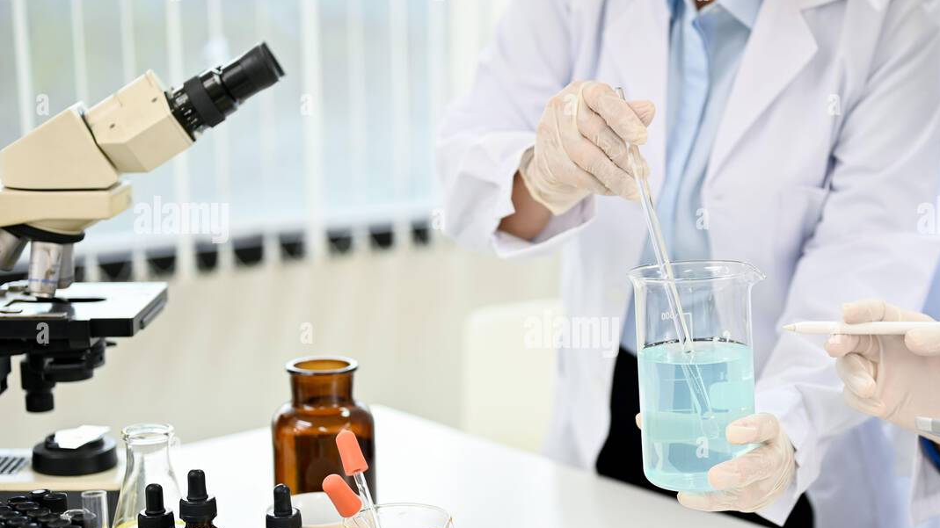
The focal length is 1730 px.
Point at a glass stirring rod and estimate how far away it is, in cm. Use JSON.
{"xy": [667, 275], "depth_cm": 123.4}
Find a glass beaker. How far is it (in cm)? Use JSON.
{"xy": [694, 371], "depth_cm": 122.4}
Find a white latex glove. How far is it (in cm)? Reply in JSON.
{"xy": [917, 371], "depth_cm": 140.0}
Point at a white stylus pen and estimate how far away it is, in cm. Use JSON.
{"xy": [871, 328], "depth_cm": 128.2}
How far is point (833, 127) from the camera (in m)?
1.61
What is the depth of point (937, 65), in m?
1.59
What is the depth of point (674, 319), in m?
1.24
